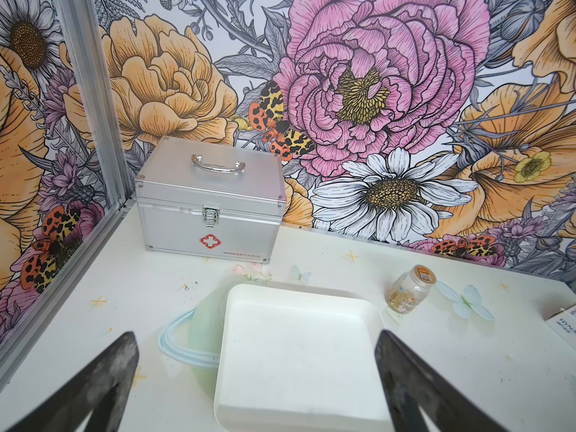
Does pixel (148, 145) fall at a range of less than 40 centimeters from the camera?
Nope.

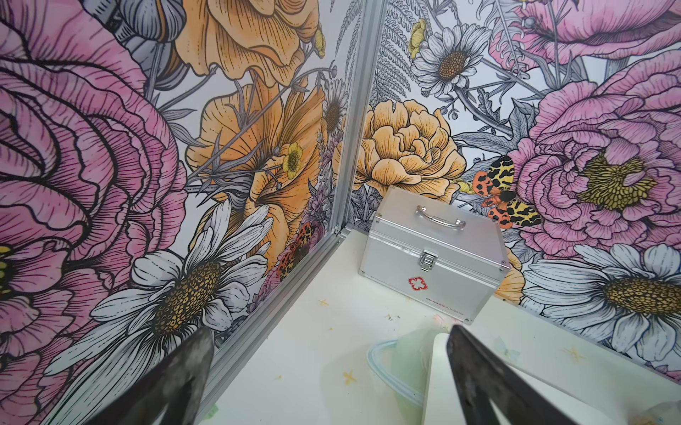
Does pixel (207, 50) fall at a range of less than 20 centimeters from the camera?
Nope.

